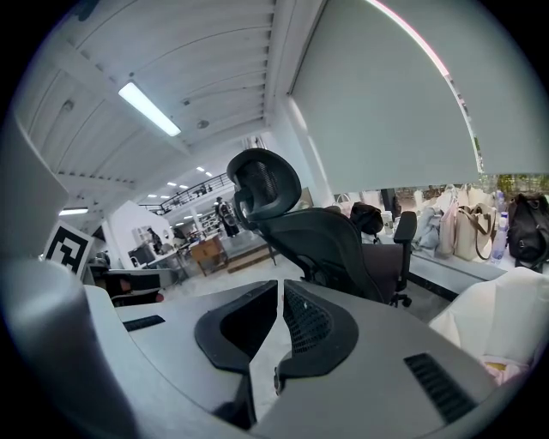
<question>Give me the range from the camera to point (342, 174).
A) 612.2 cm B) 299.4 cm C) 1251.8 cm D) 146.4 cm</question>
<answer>D</answer>
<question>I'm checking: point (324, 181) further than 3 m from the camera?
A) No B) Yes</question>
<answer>A</answer>
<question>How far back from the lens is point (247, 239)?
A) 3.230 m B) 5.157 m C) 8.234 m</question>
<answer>A</answer>
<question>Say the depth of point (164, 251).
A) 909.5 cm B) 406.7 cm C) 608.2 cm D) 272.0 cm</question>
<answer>D</answer>
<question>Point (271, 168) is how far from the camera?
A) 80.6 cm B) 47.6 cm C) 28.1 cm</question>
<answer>C</answer>
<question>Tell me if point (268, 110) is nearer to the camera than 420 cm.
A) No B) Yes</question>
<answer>B</answer>
